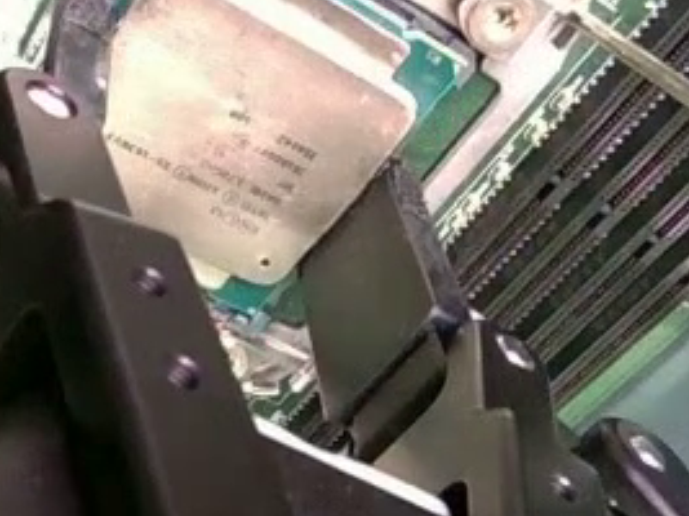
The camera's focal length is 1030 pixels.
Could you check which is nearer to the camera, pixel [205, 445] or pixel [130, 6]?
[A] pixel [205, 445] [B] pixel [130, 6]
-> A
Say the depth of pixel [42, 308].
[A] 148 mm [B] 88 mm
-> B
If I'm looking through this camera, how far away is pixel [499, 153]?
[A] 76 mm [B] 161 mm
-> B
what depth is pixel [599, 512] at
[A] 63 mm [B] 108 mm
-> B
Pixel [308, 393] and pixel [540, 416]: which one is nearer to the camera?
[A] pixel [308, 393] [B] pixel [540, 416]
-> B
